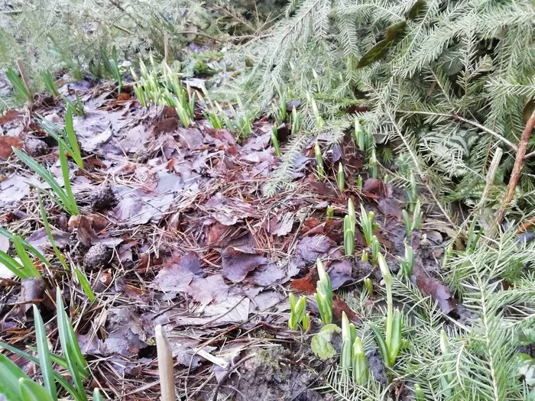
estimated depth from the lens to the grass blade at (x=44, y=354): 49 cm
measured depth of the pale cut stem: 40 cm
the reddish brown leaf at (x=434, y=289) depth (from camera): 68 cm
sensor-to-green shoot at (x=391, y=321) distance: 56 cm
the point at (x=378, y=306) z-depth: 67 cm
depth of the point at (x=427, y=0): 83 cm
